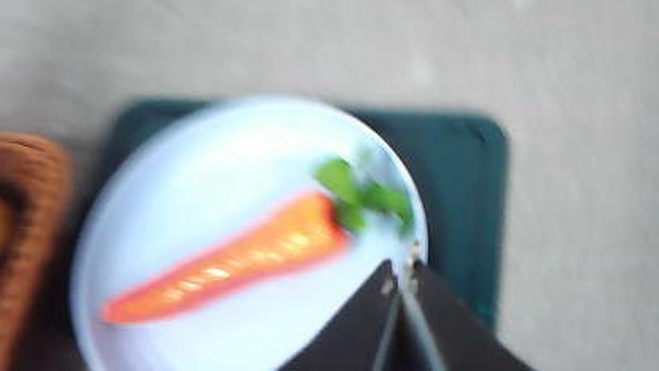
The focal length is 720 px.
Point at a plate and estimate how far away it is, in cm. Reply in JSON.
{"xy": [214, 174], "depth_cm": 44.6}
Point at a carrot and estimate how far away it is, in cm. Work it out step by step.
Location: (301, 236)
Endpoints: (102, 309), (335, 218)
Size in pixels = √((335 - 102)² + (309 - 218)²) = 250 px
Actual size ≈ 13.7 cm
Depth = focal length · actual size / size in pixels = 720 · 13.7 / 250 = 39.5 cm
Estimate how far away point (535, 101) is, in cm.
46.0
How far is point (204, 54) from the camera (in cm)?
51.2
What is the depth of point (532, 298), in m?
0.401
